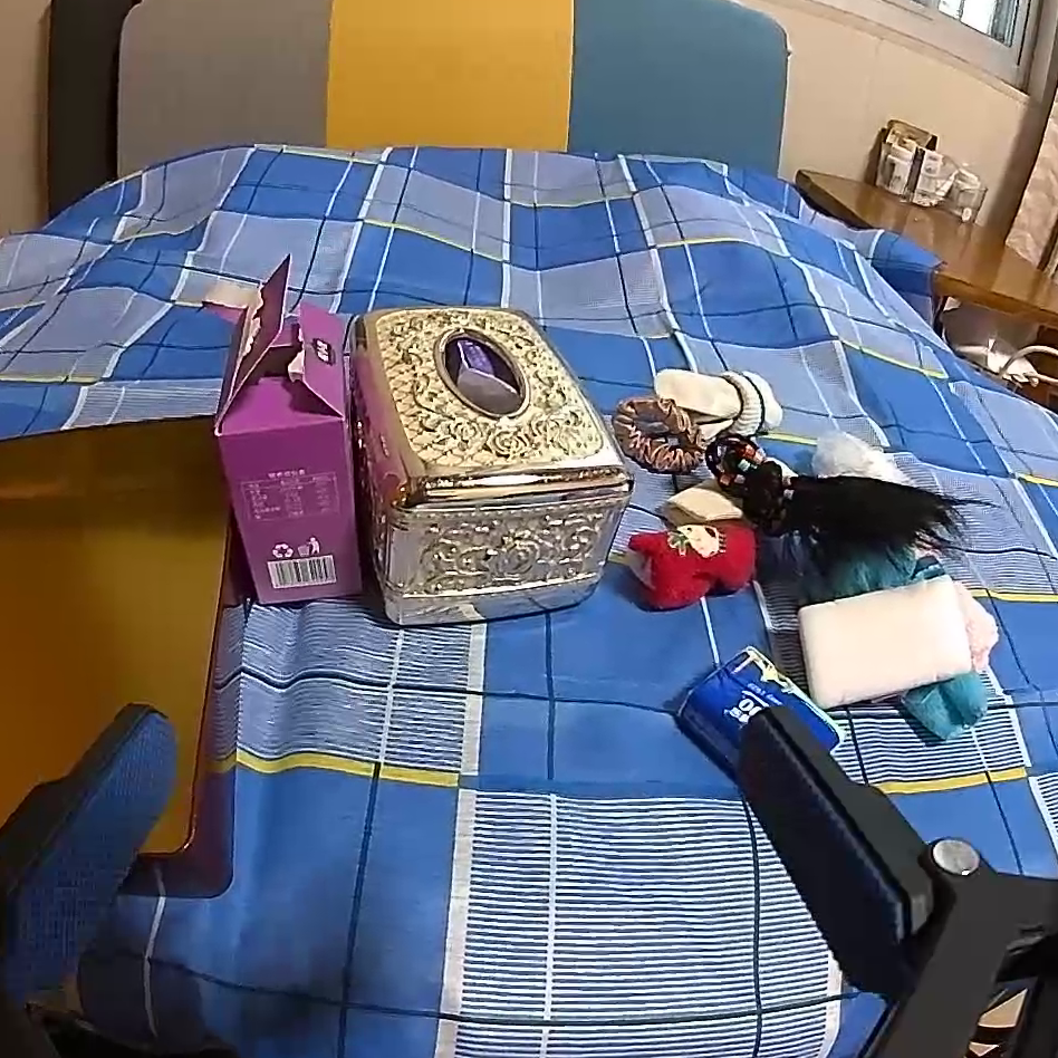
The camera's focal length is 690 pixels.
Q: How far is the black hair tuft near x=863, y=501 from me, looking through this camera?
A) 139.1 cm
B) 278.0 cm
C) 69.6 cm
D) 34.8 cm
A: D
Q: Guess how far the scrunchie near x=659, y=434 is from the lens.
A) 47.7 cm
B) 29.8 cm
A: A
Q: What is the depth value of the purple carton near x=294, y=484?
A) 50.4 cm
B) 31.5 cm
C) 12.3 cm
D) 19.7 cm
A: B
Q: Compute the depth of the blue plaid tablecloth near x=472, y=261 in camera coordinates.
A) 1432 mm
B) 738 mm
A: B
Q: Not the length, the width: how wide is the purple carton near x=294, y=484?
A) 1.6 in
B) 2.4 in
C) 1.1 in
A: B
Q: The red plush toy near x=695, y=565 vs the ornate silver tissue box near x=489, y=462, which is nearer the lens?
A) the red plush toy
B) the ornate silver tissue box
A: B
